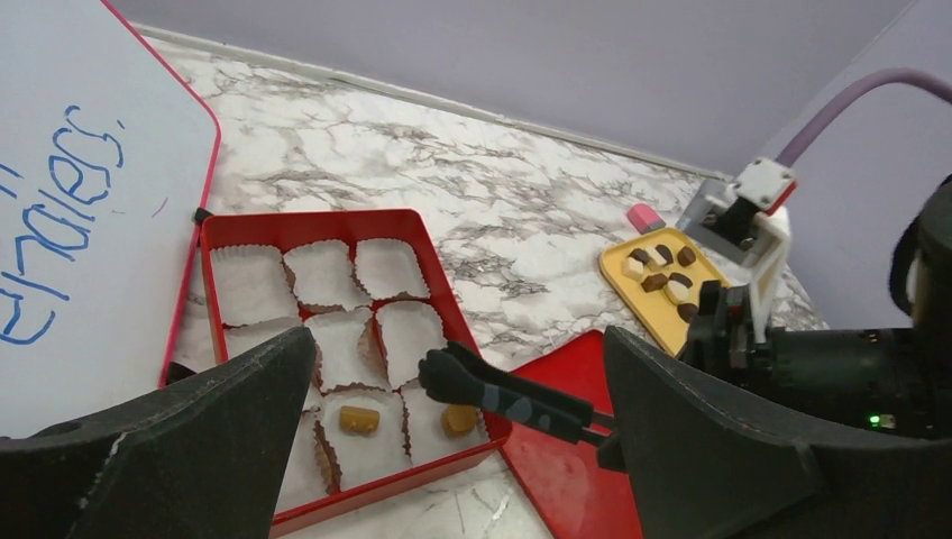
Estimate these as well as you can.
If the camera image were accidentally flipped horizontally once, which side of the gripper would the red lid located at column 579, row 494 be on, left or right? left
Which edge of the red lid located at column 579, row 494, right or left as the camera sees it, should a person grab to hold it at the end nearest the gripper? left
